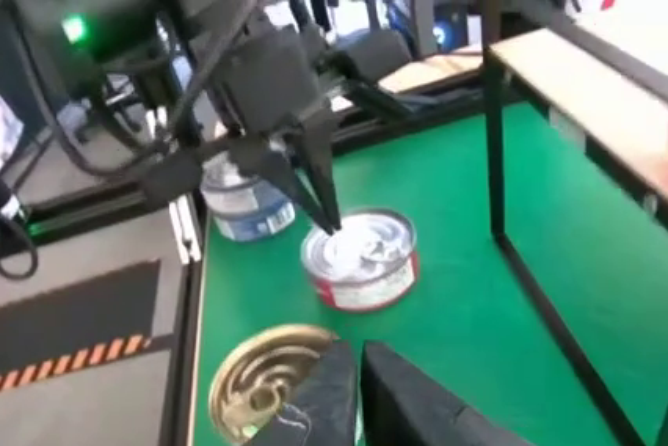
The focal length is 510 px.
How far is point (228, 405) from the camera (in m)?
0.29
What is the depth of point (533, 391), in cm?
29.1
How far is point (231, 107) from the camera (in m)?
0.26
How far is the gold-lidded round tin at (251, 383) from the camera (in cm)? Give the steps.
Real size ≈ 7.7 cm
Opposite edges: (216, 428), (300, 324)
Size in pixels = √((300 - 216)² + (428 - 324)²) = 134 px
Depth = focal length × real size / size in pixels = 510 × 7.7 / 134 = 29.3 cm
